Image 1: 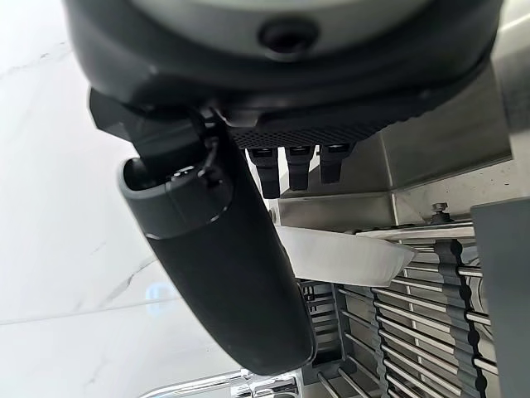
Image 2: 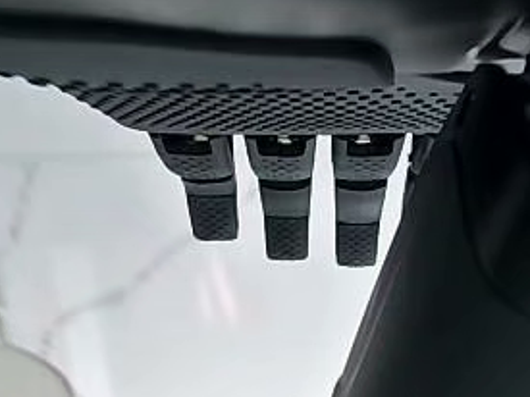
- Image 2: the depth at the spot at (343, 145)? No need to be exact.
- 6 inches
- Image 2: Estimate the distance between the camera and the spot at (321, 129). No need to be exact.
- 4 inches
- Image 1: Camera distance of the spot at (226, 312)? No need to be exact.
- 3 inches
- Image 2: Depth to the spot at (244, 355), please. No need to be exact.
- 31 inches
